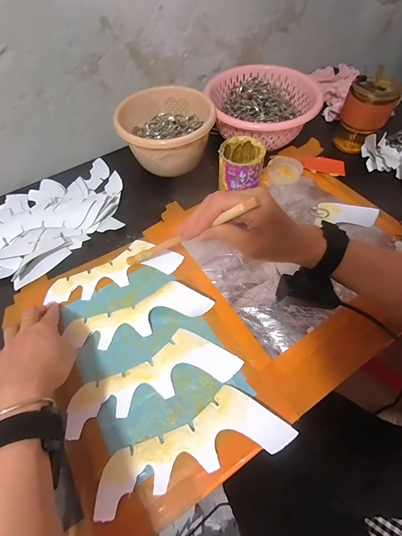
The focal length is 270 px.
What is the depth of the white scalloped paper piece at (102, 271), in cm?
42.7
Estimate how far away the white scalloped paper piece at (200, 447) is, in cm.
30.1
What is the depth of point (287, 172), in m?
0.53
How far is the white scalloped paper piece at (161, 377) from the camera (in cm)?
34.1
